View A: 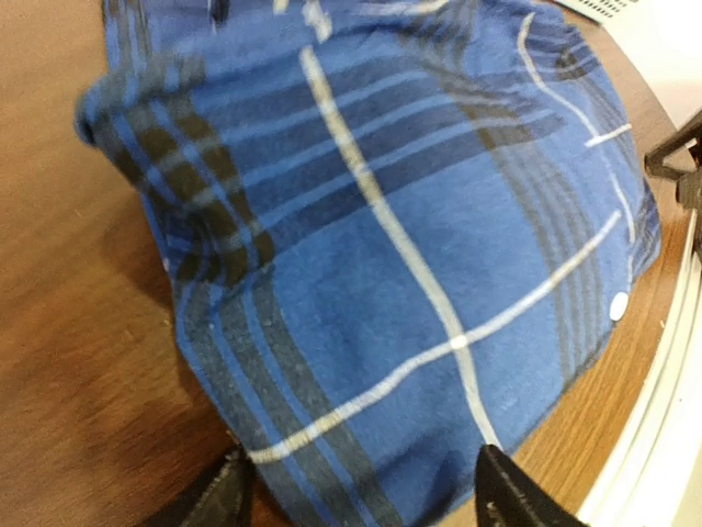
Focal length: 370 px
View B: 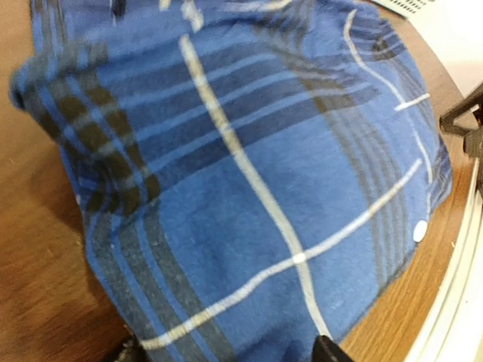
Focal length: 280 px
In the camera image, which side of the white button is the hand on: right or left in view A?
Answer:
left
